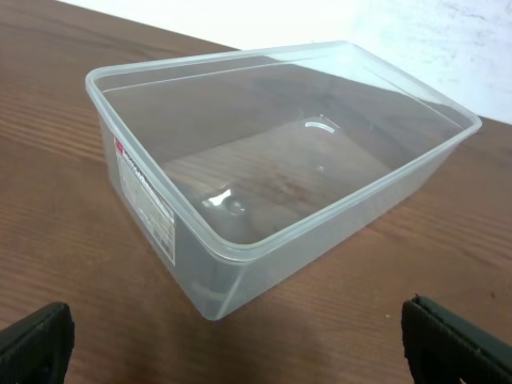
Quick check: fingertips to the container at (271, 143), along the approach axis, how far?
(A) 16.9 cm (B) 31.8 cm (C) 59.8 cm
(B)
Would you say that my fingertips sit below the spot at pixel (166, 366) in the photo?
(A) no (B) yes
(A)
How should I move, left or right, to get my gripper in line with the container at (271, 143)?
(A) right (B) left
(A)
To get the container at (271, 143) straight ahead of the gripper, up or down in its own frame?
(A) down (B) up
(A)
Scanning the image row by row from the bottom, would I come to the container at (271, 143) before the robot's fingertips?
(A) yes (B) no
(B)
